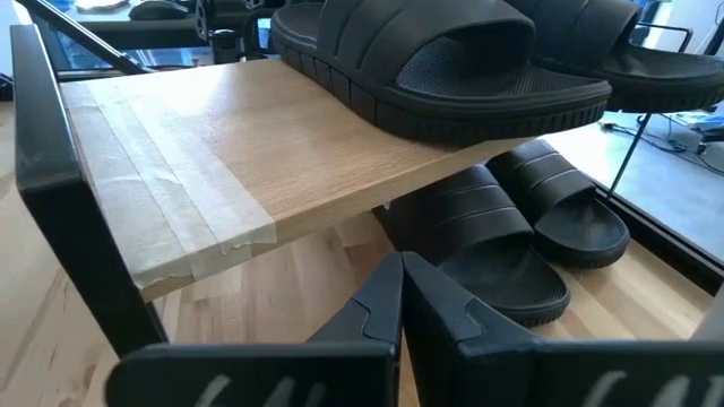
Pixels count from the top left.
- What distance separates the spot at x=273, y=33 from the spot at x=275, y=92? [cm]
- approximately 5.0 centimeters
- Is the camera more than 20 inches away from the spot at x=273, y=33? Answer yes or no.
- no
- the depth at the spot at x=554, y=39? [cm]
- approximately 21.7 centimeters
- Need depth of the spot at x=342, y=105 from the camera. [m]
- approximately 0.208 meters
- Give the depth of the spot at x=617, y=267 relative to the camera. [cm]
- approximately 32.5 centimeters
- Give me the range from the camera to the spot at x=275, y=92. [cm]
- approximately 22.4 centimeters
